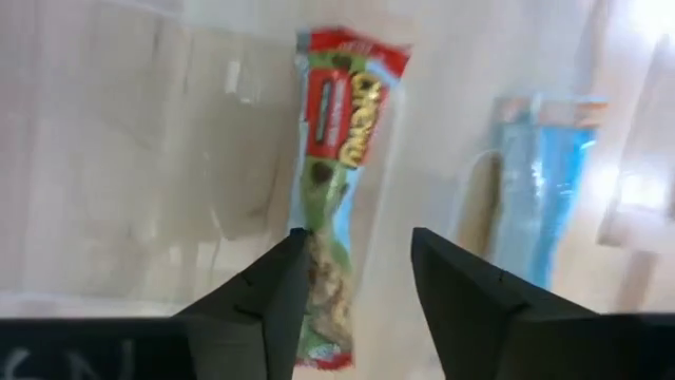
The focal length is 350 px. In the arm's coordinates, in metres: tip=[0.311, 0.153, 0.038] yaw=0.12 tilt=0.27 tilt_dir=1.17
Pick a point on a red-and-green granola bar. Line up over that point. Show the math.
Red-and-green granola bar: at (340, 158)
Where the gripper would land: (356, 232)
Gap right in the picture: about -0.007 m
Gap up in the picture: about 0.027 m
Picture right, in the arm's axes = (cos(yaw), sin(yaw)) = (cos(0.12), sin(0.12)) = (0.993, 0.120)
Picture up, in the arm's axes = (-sin(yaw), cos(yaw)) = (-0.120, 0.993)
Move = gap right * picture right + gap up * picture up = -0.007 * (0.993, 0.120) + 0.027 * (-0.120, 0.993) = (-0.010, 0.026) m
Target = tip + move = (0.311, 0.153) + (-0.010, 0.026) = (0.301, 0.179) m
Distance to move = sqrt((-0.010)^2 + 0.026^2) = 0.028 m
Already lined up (within 0.02 m)? 0.028 >= 0.02, so no
